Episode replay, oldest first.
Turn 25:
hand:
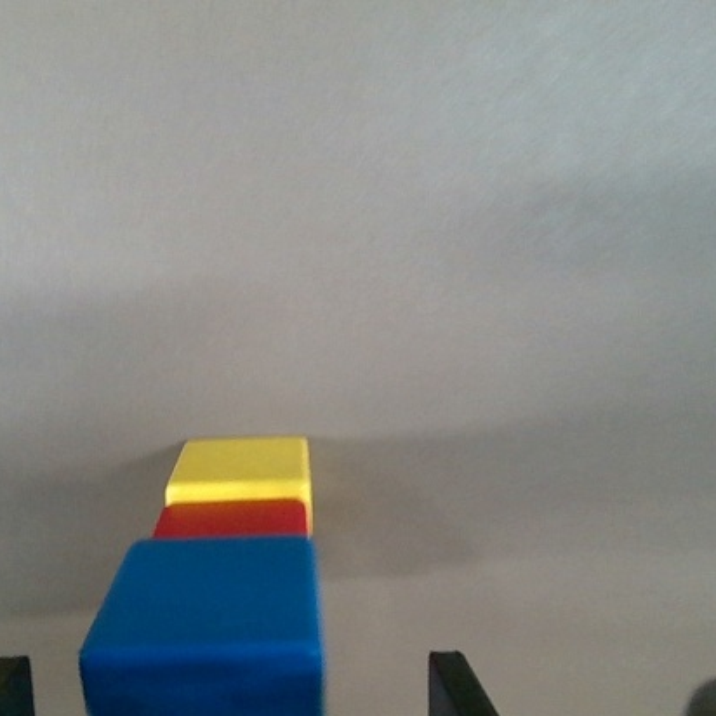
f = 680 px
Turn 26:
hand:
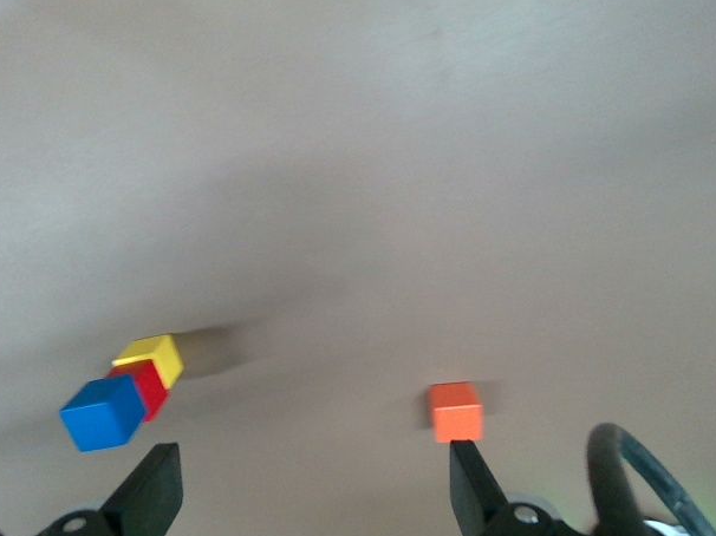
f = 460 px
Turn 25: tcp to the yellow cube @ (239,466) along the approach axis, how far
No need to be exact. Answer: That'd be 0.09 m.
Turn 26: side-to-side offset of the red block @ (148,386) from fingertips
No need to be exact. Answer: Approximately 0.20 m left.
